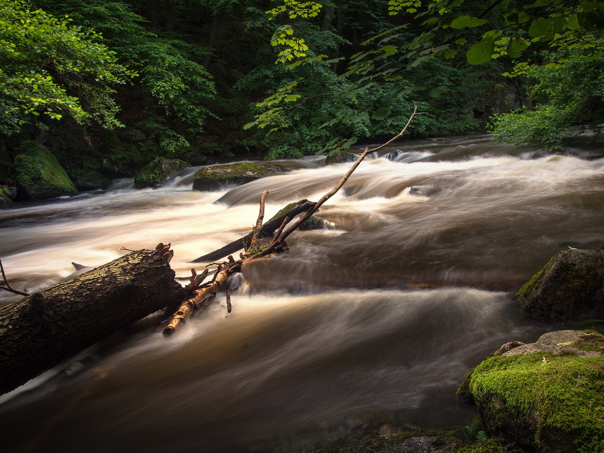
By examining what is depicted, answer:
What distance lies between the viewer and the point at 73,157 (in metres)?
14.6

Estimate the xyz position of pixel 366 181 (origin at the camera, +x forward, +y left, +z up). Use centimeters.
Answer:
(936, -160, 111)

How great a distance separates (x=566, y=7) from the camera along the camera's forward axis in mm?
2168

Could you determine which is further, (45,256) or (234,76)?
(234,76)

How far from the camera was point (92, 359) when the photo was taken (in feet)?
11.1

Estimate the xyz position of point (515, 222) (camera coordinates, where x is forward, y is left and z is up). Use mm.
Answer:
(5383, -3059, 54)

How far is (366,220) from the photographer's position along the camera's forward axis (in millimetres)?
6576

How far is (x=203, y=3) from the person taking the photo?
57.6 feet

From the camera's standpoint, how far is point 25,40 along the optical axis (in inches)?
349

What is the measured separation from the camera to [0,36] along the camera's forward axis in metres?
8.62

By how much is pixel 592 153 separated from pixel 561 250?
761cm

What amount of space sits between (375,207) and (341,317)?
4165 millimetres

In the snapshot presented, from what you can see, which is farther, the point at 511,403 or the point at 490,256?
the point at 490,256

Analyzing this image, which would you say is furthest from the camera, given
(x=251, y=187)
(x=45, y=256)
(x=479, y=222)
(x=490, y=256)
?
(x=251, y=187)

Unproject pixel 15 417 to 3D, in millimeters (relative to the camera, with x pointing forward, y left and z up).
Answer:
(2763, 2099, -1396)

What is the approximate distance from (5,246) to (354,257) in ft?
24.0

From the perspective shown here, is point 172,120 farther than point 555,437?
Yes

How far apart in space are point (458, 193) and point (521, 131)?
290 cm

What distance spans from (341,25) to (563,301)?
21394 mm

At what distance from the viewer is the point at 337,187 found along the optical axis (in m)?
5.24

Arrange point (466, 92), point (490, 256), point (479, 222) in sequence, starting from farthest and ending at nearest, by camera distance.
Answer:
point (466, 92), point (479, 222), point (490, 256)

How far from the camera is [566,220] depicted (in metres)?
5.20

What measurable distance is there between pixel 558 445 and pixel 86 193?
15.0m
